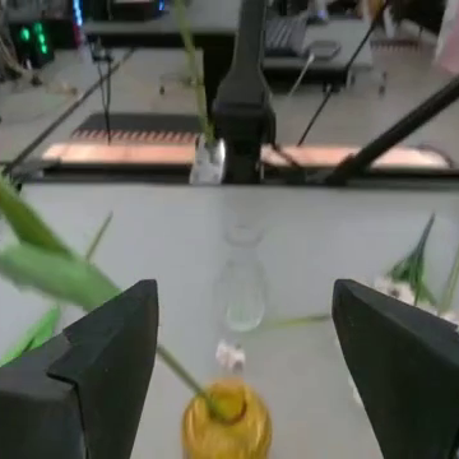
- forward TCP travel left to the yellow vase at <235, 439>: 0.10 m
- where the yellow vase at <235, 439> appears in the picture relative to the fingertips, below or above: below
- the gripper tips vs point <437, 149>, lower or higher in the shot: lower
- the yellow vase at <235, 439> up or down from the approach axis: down
